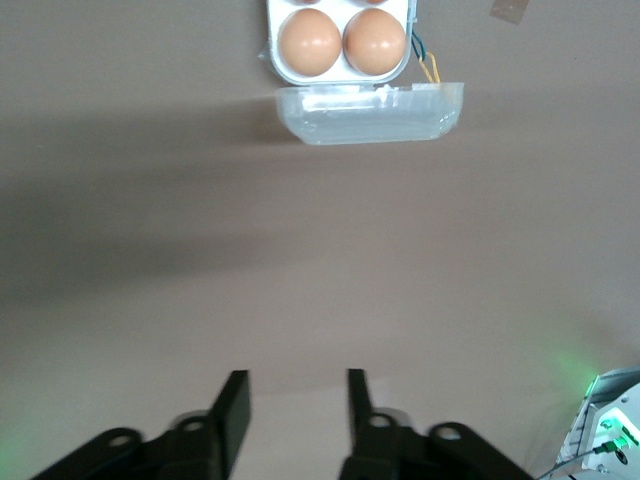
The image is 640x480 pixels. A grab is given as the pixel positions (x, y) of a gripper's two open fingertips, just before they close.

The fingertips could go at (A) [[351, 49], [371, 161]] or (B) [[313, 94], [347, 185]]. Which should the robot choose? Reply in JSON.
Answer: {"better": "A", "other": "finger_hits_object"}

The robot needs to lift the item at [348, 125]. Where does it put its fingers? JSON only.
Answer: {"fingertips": [[359, 150], [360, 60]]}

